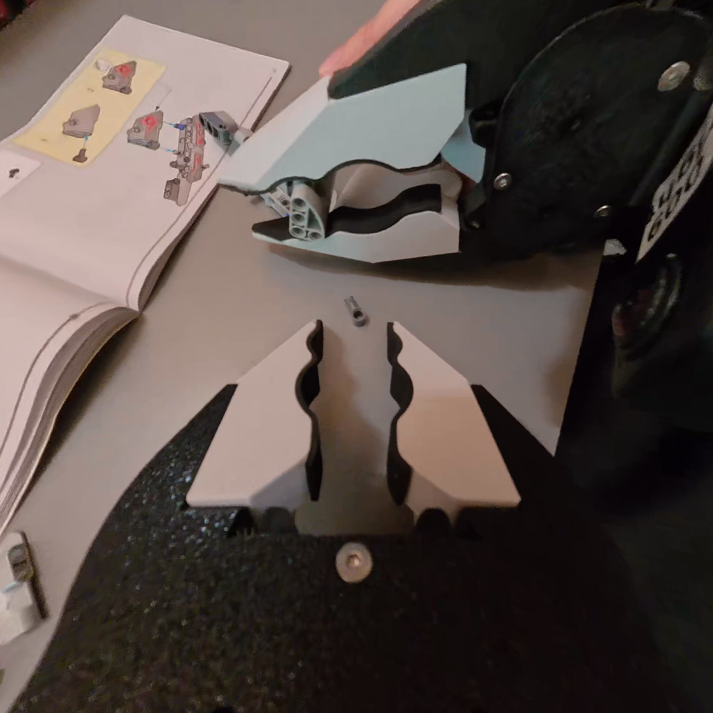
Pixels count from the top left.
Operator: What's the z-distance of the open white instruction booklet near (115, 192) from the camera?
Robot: 17.1 cm.
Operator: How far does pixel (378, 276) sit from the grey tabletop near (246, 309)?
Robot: 7.3 cm.
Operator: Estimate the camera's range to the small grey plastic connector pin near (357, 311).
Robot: 15.5 cm.
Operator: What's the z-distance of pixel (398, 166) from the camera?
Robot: 10.7 cm.
